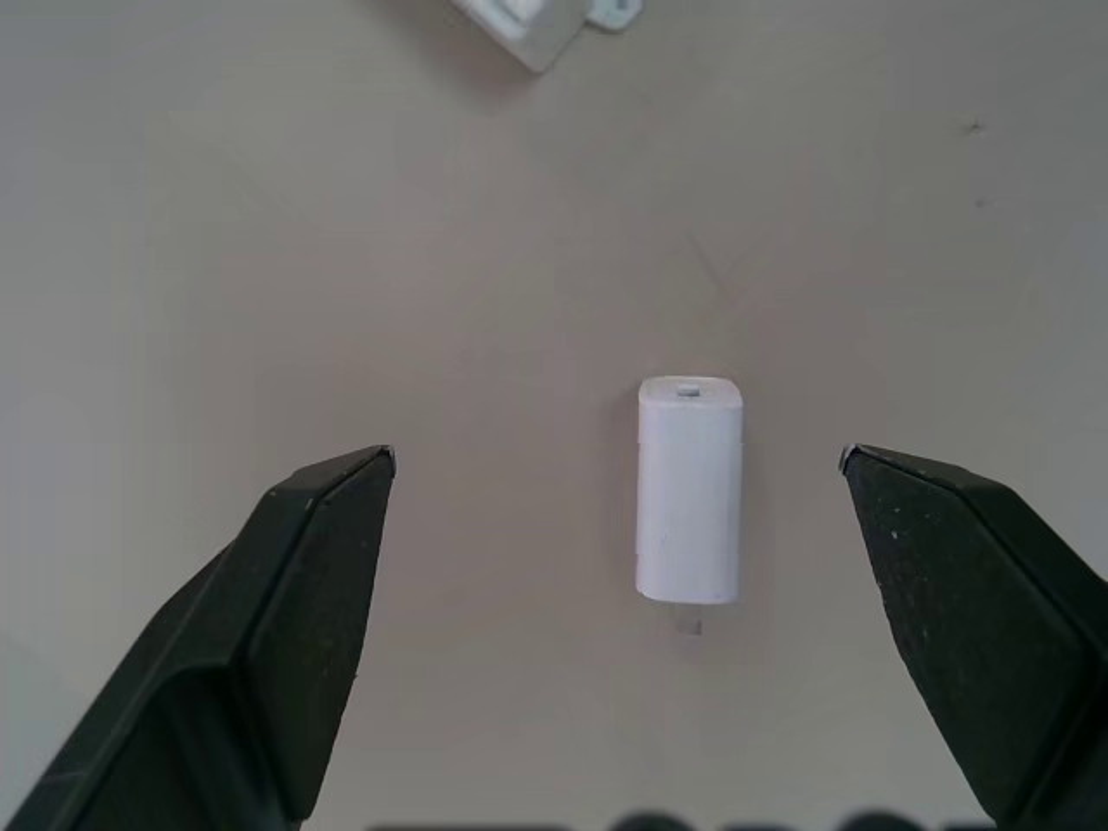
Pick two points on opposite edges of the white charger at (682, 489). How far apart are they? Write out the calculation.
Physical span ≈ 2.2 cm
Endpoints: (638, 489), (740, 491)
Apparent span = √((740 − 638)² + (491 − 489)²) = 102 px
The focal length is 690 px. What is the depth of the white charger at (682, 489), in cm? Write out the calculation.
Depth = focal length × physical span / apparent span = 690 × 2.2 / 102 = 14.9 cm
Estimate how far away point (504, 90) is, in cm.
15.7
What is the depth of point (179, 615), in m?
0.06
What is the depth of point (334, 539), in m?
0.08
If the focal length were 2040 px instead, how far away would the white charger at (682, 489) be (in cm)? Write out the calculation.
Depth = focal length × physical span / apparent span = 2040 × 2.2 / 102 = 44.0 cm
